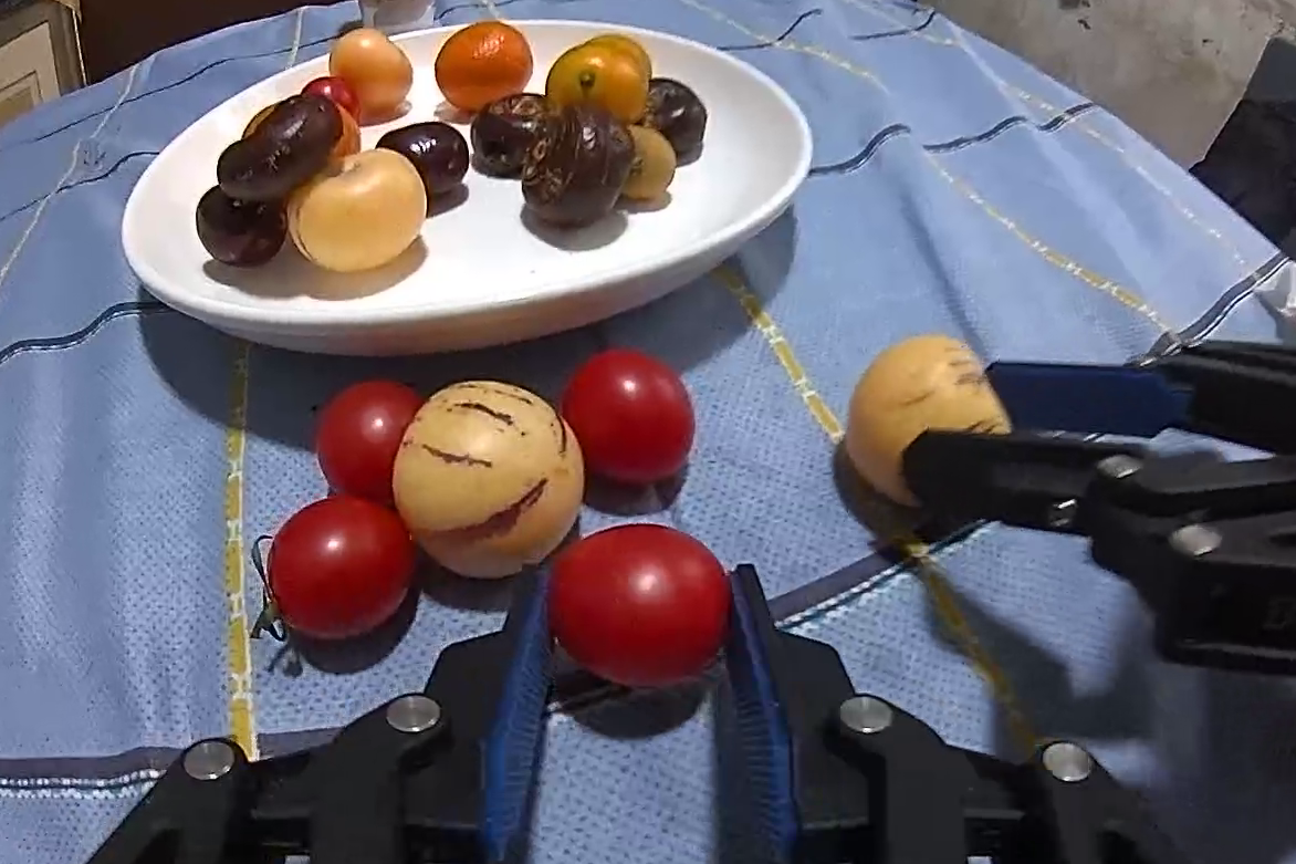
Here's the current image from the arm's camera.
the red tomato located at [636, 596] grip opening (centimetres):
3
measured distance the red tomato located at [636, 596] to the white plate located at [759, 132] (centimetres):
20
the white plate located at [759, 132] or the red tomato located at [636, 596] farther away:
white plate
